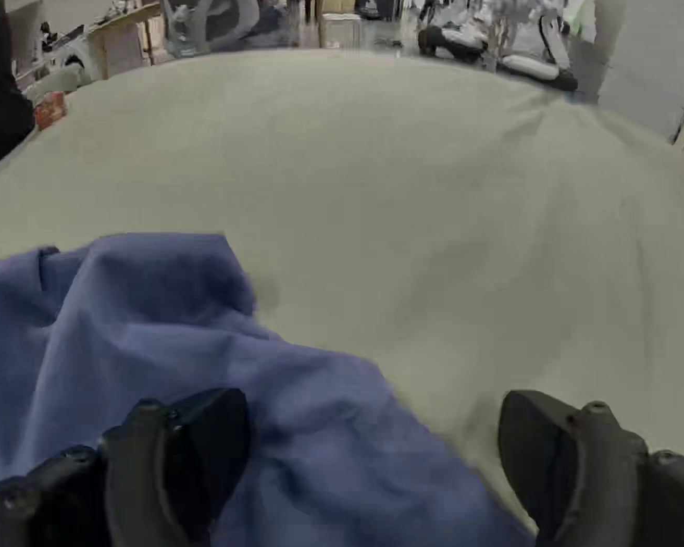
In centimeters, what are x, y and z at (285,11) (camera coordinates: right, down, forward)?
(-25.9, -101.7, 85.2)

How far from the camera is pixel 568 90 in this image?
1401 mm

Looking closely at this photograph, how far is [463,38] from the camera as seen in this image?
187.0 cm

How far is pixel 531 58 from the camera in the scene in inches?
56.75

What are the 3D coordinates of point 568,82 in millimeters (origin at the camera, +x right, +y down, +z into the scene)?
(1553, -1341, 1354)

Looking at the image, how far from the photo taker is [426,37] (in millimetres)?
2010

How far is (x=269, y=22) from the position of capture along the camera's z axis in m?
0.816

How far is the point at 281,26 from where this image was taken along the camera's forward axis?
0.876 meters

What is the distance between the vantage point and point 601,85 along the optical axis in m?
1.373

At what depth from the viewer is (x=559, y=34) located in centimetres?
120.5

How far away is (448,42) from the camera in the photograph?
76.70 inches
